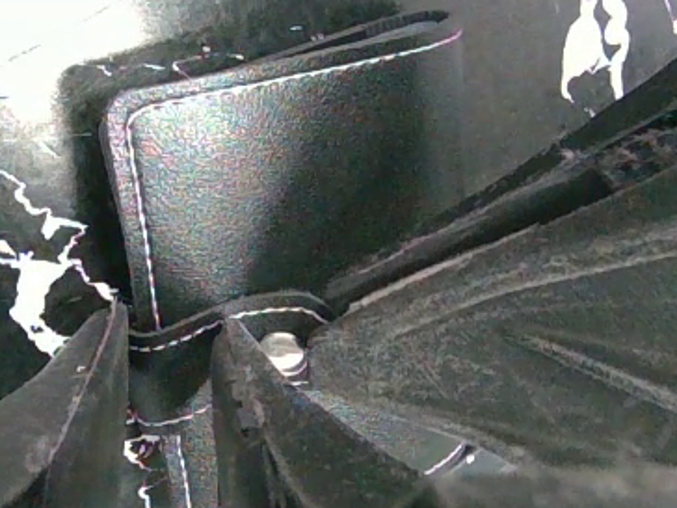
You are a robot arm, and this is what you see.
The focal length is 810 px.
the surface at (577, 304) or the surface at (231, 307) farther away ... The surface at (231, 307)
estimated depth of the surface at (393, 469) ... 8cm
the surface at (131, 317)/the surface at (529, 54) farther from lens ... The surface at (529, 54)
